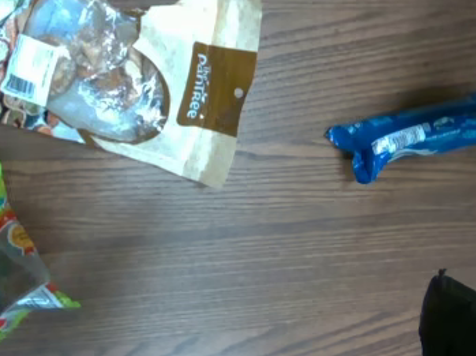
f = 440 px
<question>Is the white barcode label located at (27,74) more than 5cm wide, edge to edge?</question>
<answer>No</answer>
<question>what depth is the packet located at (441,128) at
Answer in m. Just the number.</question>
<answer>0.379</answer>
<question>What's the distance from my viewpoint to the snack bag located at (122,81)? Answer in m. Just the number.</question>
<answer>0.355</answer>
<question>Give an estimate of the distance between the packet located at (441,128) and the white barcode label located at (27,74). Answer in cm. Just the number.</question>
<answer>34.6</answer>
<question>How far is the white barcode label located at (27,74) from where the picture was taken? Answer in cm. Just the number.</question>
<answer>34.1</answer>
